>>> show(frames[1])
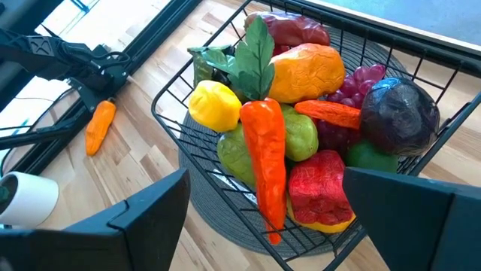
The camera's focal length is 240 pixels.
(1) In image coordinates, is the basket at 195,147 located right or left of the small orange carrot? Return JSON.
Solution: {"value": "right"}
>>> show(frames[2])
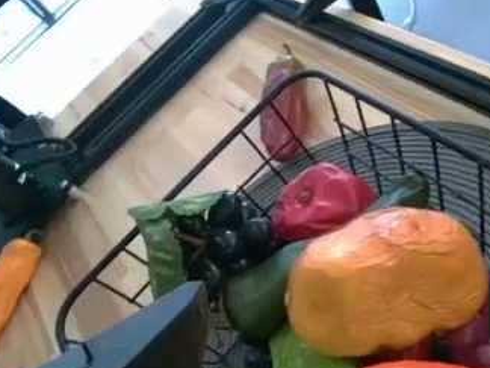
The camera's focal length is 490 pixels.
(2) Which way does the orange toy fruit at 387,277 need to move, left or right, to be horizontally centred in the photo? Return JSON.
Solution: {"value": "left"}
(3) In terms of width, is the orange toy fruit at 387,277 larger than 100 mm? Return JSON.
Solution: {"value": false}
